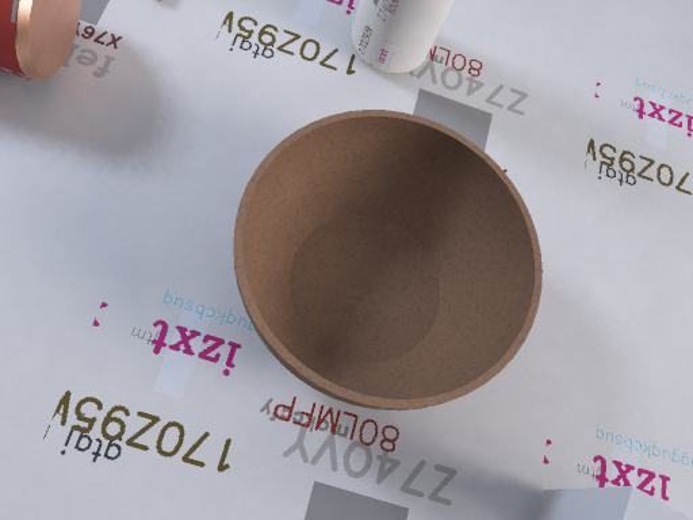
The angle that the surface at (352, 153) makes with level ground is 68°.
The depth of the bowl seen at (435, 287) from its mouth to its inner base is 6.2 centimeters.
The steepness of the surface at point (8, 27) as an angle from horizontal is 54°.
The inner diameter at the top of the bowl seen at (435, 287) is 14.5 centimeters.
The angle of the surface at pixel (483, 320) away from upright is 29°.
